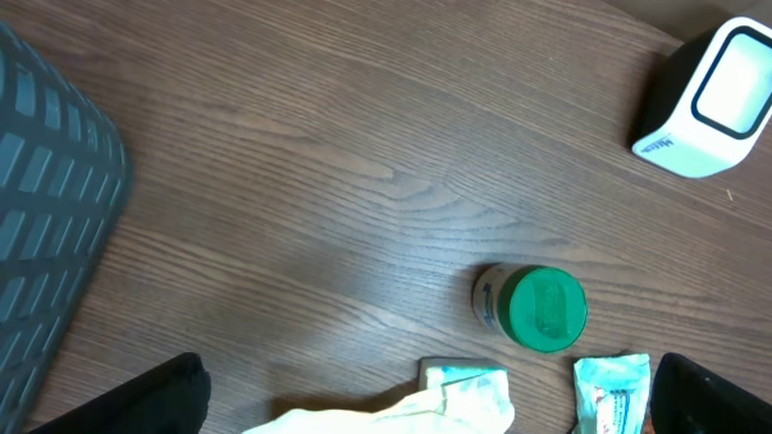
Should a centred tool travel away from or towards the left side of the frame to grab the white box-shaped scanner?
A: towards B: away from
B
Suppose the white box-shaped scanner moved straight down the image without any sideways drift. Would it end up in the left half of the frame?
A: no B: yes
A
